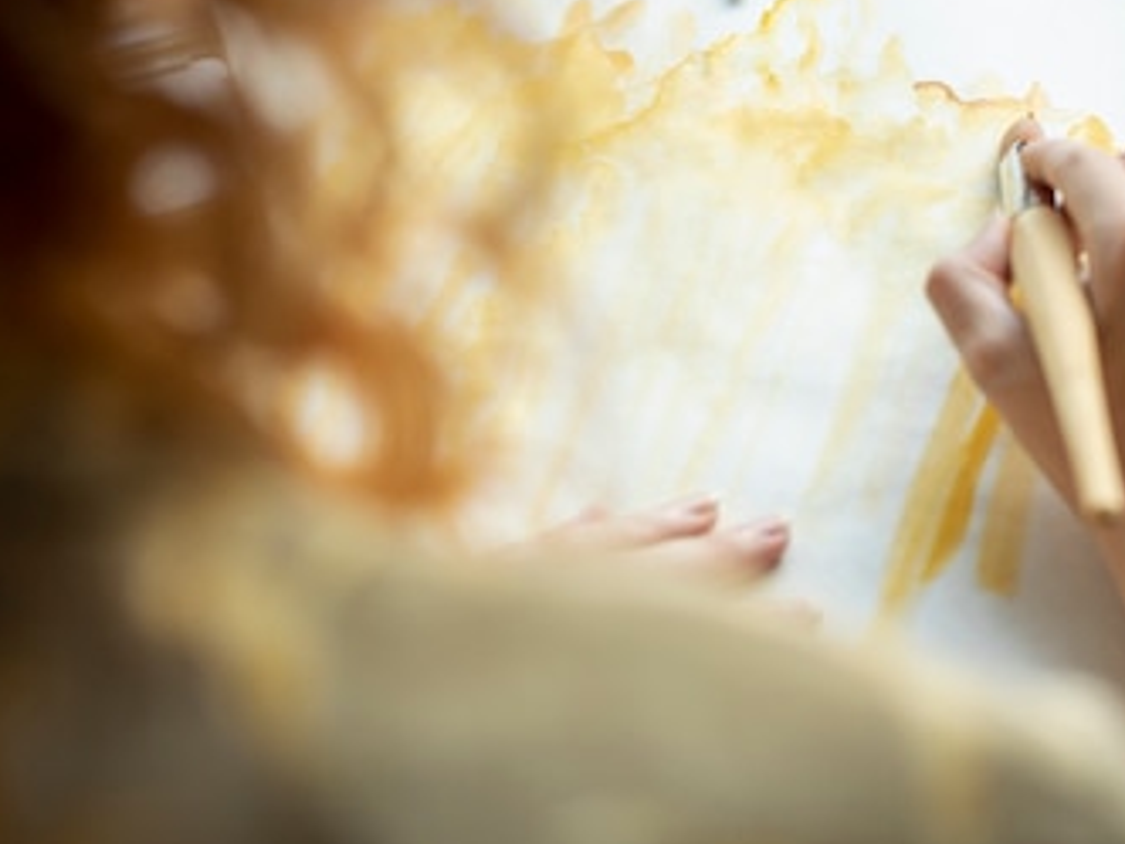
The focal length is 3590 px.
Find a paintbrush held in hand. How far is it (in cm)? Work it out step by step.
Pixel: (1062, 330)
Edge pixels: (1011, 123), (1109, 520)
Size in the image = √((1109 - 1011)² + (520 - 123)²) = 409 px
Physical size ≈ 12.1 cm
Distance = focal length · physical size / size in the image = 3590 · 12.1 / 409 = 106.2 cm
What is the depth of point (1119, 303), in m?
1.091
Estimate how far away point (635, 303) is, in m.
1.158
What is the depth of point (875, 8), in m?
1.220
